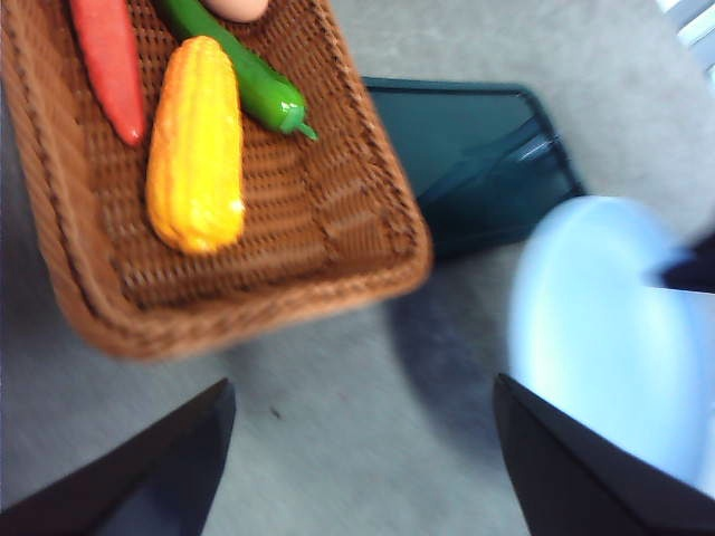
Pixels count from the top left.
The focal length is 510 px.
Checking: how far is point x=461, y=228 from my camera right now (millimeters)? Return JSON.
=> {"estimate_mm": 421}
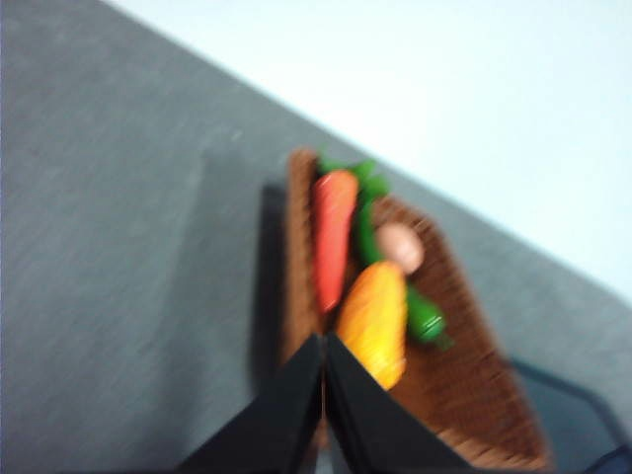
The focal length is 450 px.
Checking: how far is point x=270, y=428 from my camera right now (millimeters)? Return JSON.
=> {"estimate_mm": 77}
